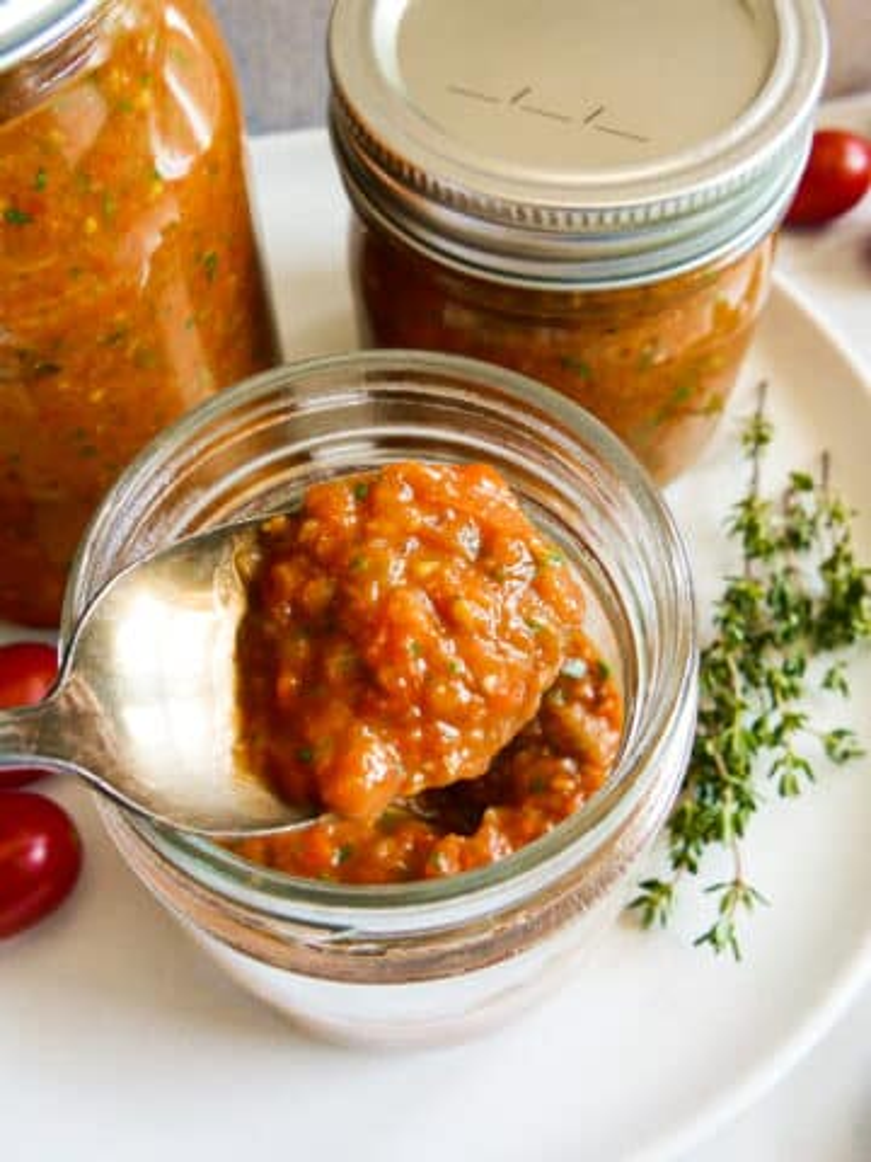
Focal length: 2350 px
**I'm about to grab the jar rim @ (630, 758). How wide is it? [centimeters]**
8.1 cm.

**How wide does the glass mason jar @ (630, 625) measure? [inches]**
3.4 in.

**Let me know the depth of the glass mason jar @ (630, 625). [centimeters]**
34.3 cm.

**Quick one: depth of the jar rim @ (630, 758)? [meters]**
0.299 m.

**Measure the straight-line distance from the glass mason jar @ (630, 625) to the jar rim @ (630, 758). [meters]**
0.047 m.

